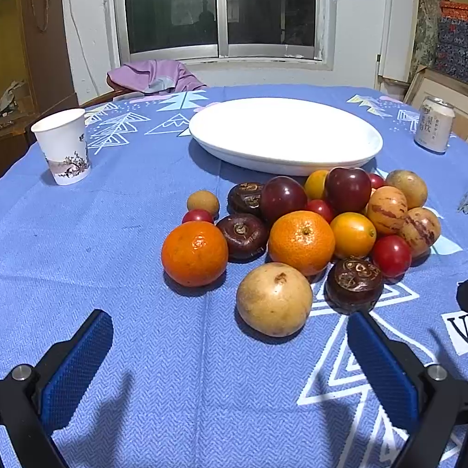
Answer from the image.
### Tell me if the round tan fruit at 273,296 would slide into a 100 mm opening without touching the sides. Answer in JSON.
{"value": true}

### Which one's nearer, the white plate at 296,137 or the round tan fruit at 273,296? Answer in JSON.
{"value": "round tan fruit"}

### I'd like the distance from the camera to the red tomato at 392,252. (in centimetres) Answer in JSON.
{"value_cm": 18.7}

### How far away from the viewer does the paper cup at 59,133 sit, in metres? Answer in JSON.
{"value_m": 0.275}

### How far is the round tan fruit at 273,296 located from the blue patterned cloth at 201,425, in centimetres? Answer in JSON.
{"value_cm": 8.1}

